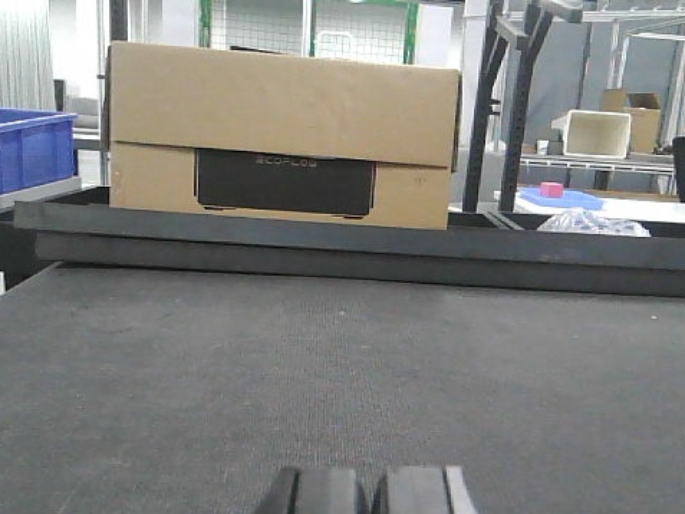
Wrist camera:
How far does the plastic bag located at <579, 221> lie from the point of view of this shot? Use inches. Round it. 68
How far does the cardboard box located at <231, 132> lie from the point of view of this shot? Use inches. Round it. 37
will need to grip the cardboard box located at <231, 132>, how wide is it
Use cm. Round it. 21
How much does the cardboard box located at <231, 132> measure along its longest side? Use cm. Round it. 45
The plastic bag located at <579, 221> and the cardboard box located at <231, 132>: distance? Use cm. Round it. 106
